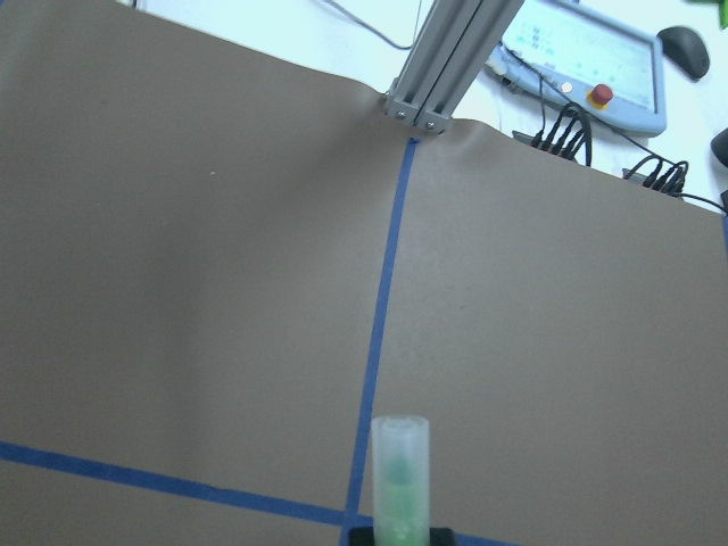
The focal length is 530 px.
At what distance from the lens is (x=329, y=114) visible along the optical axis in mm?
523

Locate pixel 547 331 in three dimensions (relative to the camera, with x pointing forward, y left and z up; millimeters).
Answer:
(490, -171, -52)

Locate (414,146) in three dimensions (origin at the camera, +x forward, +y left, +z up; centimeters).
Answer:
(53.6, -5.1, 13.1)

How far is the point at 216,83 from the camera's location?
1.645ft

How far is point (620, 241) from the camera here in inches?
22.17

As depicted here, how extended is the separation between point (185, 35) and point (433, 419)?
0.428 metres

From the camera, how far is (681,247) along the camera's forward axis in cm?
58.7

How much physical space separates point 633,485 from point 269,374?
323mm

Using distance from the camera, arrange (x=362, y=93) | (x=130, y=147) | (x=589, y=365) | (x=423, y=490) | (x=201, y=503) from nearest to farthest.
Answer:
(x=423, y=490), (x=201, y=503), (x=130, y=147), (x=589, y=365), (x=362, y=93)

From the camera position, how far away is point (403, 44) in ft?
2.468

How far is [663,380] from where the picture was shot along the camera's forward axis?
19.90 inches

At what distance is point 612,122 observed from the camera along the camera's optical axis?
0.766 m

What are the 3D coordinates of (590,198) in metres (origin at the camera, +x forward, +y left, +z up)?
(0.577, -0.248, 0.084)

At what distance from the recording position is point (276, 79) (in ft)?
1.717

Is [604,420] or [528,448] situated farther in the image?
[604,420]

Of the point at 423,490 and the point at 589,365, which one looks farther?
the point at 589,365

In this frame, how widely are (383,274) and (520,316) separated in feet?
0.442

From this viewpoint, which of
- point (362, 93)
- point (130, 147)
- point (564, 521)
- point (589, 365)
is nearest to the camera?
point (564, 521)

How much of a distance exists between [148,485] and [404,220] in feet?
0.990

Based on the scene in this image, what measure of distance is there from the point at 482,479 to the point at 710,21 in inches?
41.75

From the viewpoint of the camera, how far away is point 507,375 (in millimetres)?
460

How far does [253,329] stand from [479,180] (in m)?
0.280

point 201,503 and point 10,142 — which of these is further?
point 10,142
